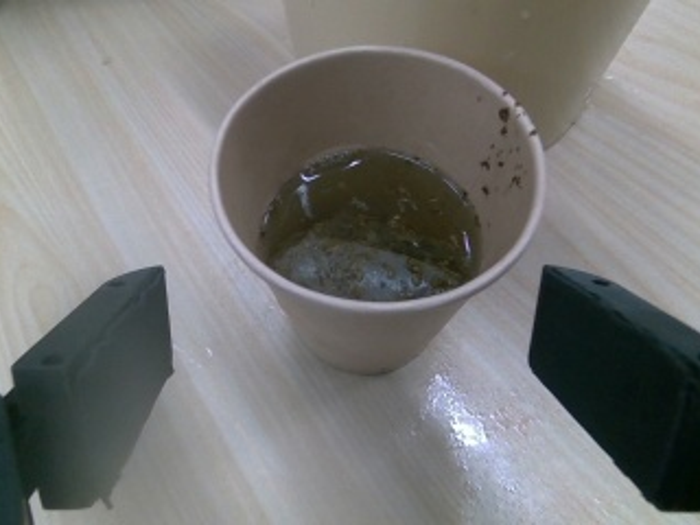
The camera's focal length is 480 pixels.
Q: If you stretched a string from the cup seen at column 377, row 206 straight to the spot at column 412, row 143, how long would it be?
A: 0.9 inches
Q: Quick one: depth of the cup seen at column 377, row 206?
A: 5.4 inches
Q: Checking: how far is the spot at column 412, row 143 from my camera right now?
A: 5.6 inches
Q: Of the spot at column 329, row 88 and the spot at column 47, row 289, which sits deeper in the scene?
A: The spot at column 47, row 289
